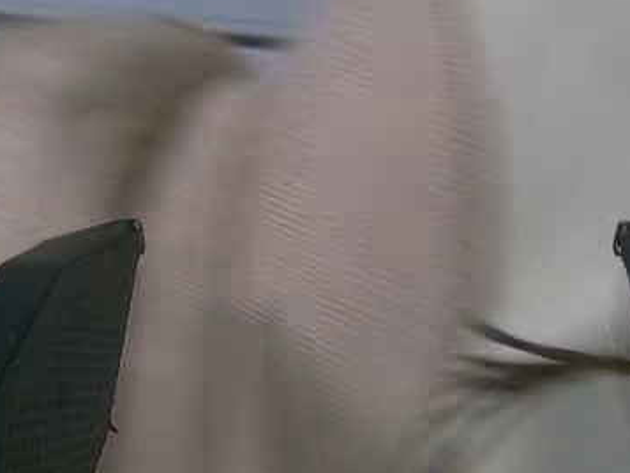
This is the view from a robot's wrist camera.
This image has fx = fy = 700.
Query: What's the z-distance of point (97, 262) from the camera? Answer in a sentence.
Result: The estimated depth of point (97, 262) from the camera is 8.6 cm.
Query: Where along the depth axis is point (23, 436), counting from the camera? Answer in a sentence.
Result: From the lens, point (23, 436) is about 6.8 cm away.
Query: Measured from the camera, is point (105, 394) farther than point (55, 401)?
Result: yes
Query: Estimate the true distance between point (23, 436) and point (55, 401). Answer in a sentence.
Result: From point (23, 436) to point (55, 401) it is 0.6 cm.
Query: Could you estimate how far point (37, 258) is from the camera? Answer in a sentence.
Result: In camera coordinates, point (37, 258) has a depth of 8.2 cm.
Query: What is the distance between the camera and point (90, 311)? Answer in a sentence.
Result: Point (90, 311) is at a depth of 8.3 cm.
